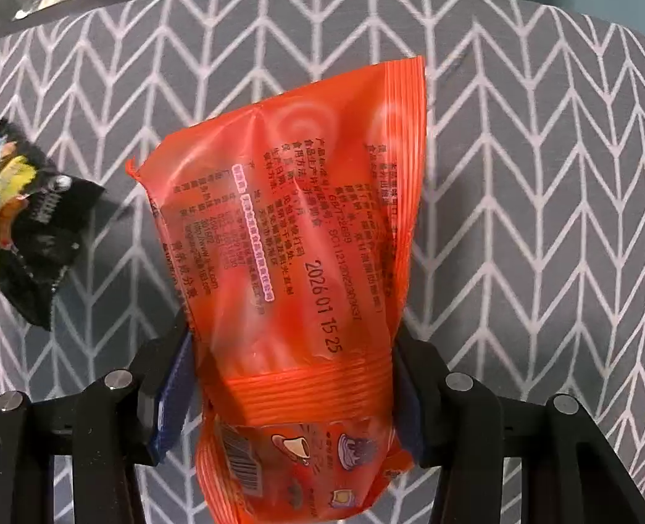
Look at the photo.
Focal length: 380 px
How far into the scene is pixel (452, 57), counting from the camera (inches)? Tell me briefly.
Relative to the camera, pixel (452, 57) sits at a depth of 5.9 in.
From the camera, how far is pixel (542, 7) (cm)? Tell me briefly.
Pixel (542, 7) is at a depth of 14.7 cm.
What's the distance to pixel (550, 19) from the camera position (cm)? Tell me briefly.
Looking through the camera, pixel (550, 19) is about 14.7 cm away.
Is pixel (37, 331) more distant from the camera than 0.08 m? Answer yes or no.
yes
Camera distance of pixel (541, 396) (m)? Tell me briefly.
The distance from the camera to pixel (541, 396) is 0.154 m.
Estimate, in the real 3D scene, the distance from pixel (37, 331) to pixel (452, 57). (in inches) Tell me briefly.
The vector from pixel (37, 331) to pixel (452, 57) has a length of 9.8 in.
